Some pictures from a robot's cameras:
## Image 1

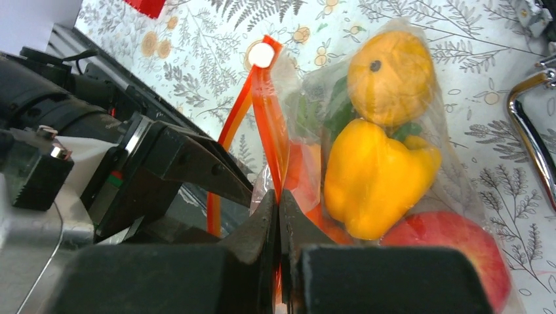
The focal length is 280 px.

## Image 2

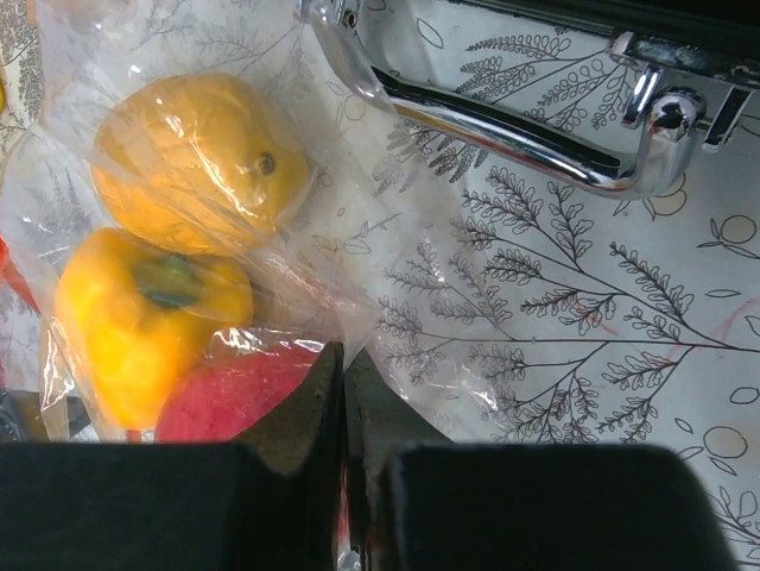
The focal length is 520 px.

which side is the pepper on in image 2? Left
